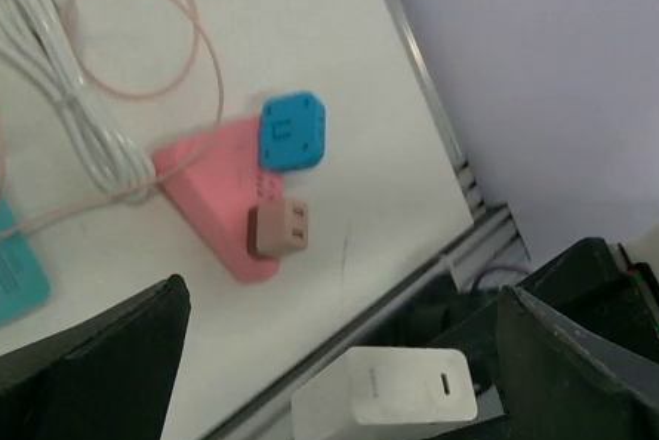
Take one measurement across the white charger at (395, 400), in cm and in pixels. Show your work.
Physical span ≈ 7.2 cm
Endpoints: (292, 400), (476, 400)
Span in the image = 476 - 292 = 184 px
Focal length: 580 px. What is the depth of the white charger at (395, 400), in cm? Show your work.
Depth = focal length · physical span / span in the image = 580 · 7.2 / 184 = 22.7 cm
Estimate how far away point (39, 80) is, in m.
0.40
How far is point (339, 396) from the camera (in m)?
0.21
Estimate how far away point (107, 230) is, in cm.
42.4
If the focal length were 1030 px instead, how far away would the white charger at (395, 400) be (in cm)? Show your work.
Depth = focal length · physical span / span in the image = 1030 · 7.2 / 184 = 40.3 cm
